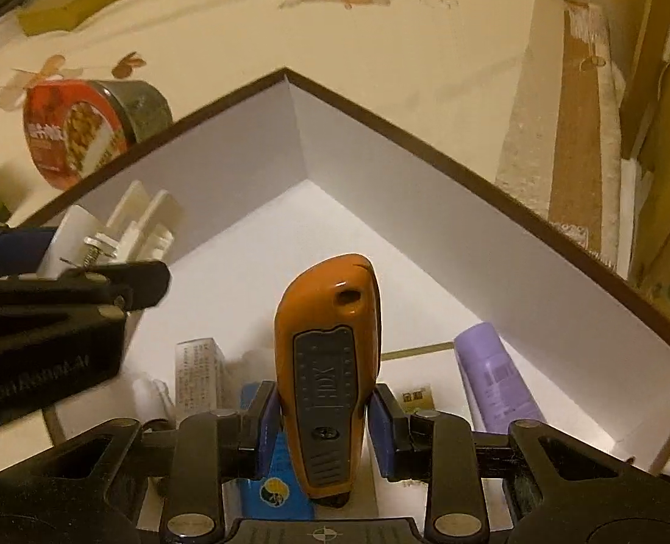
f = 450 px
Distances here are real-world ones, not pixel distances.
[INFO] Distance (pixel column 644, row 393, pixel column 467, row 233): 141 millimeters
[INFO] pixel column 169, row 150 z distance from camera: 309 millimeters
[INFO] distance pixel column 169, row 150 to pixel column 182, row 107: 274 millimeters
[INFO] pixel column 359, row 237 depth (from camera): 371 millimeters
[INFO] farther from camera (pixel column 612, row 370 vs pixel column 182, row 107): Pixel column 182, row 107
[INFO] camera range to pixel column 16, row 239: 146 millimeters
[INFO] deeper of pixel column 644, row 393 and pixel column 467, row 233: Pixel column 467, row 233
